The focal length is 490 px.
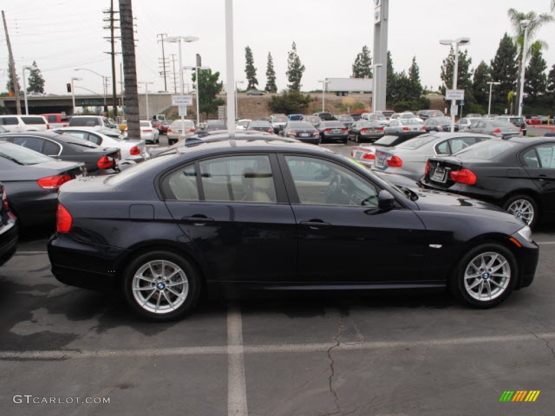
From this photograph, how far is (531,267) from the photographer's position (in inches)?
189

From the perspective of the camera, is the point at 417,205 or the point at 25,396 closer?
the point at 25,396

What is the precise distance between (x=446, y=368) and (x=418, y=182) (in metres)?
5.61

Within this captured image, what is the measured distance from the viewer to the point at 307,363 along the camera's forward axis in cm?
373

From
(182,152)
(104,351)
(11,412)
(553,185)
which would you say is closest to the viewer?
(11,412)

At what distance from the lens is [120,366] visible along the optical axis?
3701 millimetres

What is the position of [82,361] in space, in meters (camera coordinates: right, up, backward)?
(-1.49, -1.18, -3.78)

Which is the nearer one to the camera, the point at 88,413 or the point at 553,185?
the point at 88,413

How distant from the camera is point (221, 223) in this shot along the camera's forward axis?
4309 mm

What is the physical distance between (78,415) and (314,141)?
74.2 ft

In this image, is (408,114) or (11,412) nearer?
(11,412)

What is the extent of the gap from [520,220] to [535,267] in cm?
48

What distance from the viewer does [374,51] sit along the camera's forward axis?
2473 inches

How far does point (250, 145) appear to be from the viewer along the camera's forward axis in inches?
184

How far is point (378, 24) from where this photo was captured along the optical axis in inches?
2463

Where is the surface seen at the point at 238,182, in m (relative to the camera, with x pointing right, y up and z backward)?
(-0.36, 0.23, -4.46)

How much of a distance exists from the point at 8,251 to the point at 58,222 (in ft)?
3.57

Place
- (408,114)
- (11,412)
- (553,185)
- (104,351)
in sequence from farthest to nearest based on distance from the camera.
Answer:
(408,114) → (553,185) → (104,351) → (11,412)

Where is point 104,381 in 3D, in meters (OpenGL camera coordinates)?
(-1.23, -1.23, -3.49)

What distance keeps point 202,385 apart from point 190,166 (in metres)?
1.94

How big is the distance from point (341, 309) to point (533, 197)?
440 cm

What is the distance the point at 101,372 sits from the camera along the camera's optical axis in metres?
3.62

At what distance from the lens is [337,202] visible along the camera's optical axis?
451 cm
